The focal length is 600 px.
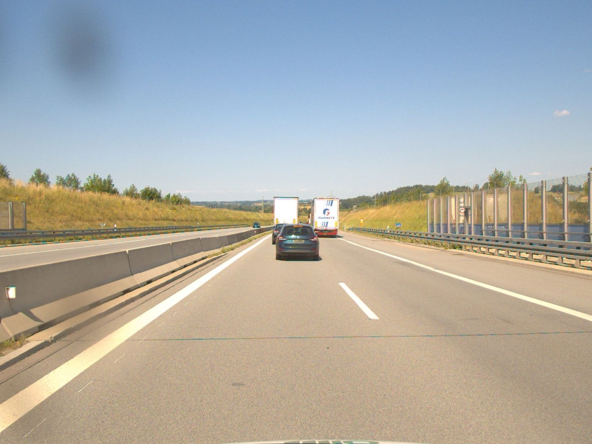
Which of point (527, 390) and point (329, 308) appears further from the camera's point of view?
point (329, 308)

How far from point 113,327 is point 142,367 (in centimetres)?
244

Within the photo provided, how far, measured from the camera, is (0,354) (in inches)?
254

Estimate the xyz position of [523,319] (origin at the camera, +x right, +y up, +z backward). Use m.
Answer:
(3.70, -1.51, -9.73)

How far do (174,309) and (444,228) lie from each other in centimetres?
3468

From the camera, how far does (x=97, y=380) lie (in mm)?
5736

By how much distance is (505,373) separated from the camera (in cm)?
625

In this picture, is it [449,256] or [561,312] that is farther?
[449,256]

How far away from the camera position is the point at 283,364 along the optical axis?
6.53 m

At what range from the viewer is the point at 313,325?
8.94 m

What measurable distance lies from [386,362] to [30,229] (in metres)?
46.2

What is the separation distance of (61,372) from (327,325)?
411 centimetres

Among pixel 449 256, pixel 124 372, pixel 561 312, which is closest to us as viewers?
pixel 124 372

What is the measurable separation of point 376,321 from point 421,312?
1.39m

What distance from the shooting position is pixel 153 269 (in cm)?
1479

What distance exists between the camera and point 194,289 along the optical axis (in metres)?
13.6

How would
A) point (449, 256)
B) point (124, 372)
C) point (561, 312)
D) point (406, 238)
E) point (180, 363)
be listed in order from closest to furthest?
point (124, 372), point (180, 363), point (561, 312), point (449, 256), point (406, 238)

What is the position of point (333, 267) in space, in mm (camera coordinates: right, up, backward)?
(1287, -1492, -20564)

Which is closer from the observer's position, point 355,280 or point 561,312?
point 561,312

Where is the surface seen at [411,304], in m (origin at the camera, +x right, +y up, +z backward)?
(2.22, -1.51, -11.47)

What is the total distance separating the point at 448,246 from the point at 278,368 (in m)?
30.1

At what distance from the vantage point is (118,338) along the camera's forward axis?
25.4 feet

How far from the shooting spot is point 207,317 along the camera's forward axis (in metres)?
9.58
